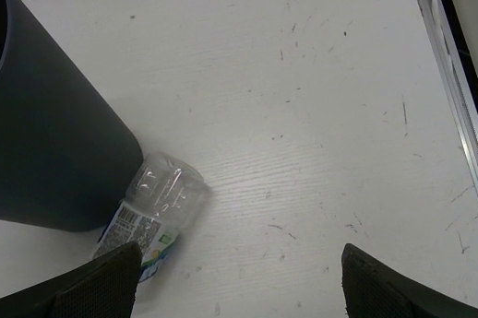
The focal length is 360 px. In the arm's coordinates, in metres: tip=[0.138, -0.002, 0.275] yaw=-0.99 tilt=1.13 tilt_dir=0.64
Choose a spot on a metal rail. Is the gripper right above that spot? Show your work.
Metal rail: at (476, 161)
Where the gripper would land: (280, 282)
Error right in the image ≈ 0.232 m
Error up in the image ≈ 0.141 m
Image right, in the arm's axes = (cos(yaw), sin(yaw)) = (cos(-0.99), sin(-0.99)) = (0.549, -0.836)
Image up, in the arm's axes = (-sin(yaw), cos(yaw)) = (0.836, 0.549)
Move = error right × image right + error up × image up = 0.232 × (0.549, -0.836) + 0.141 × (0.836, 0.549) = (0.245, -0.117) m
Goal = tip + move = (0.138, -0.002) + (0.245, -0.117) = (0.383, -0.119) m
Distance to move = √(0.245² + (-0.117)²) = 0.272 m
Lined up (within 0.02 m)? 0.272 ≥ 0.02, so no
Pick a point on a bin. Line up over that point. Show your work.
Bin: at (34, 142)
Where the gripper would land: (280, 282)
Error right in the image ≈ -0.169 m
Error up in the image ≈ 0.092 m
Image right, in the arm's axes = (cos(yaw), sin(yaw)) = (cos(-0.99), sin(-0.99)) = (0.549, -0.836)
Image up, in the arm's axes = (-sin(yaw), cos(yaw)) = (0.836, 0.549)
Move = error right × image right + error up × image up = -0.169 × (0.549, -0.836) + 0.092 × (0.836, 0.549) = (-0.016, 0.192) m
Goal = tip + move = (0.138, -0.002) + (-0.016, 0.192) = (0.122, 0.190) m
Distance to move = √((-0.016)² + 0.192²) = 0.193 m
Lined up already (within 0.02 m)? 0.193 ≥ 0.02, so no
